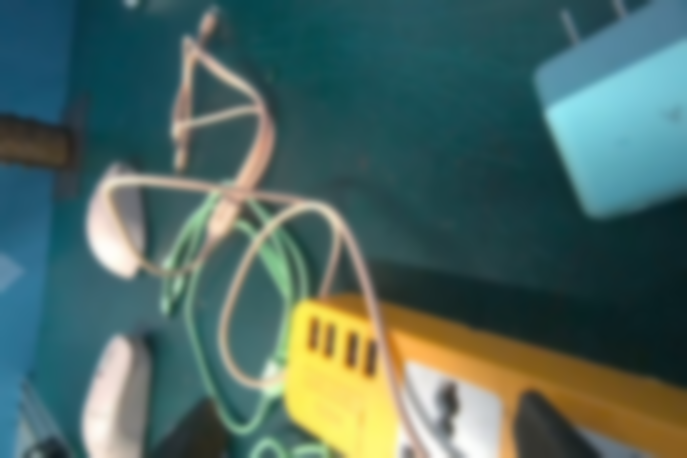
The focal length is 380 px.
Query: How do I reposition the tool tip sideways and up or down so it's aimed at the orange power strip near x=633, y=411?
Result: Right by 0.065 m, up by 0.007 m.
